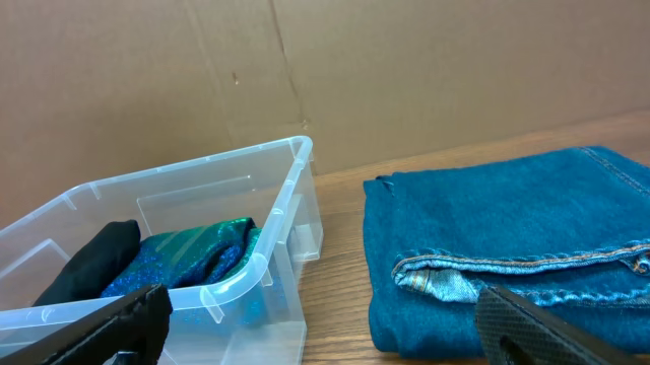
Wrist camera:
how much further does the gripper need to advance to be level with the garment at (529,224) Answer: Something like 0.186 metres.
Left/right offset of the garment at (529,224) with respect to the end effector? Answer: Something like 0.189 metres to the right.
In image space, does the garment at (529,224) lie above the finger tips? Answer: Yes.
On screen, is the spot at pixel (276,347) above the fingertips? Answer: No.
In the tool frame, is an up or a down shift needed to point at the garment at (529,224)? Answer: It's down in the gripper's frame.
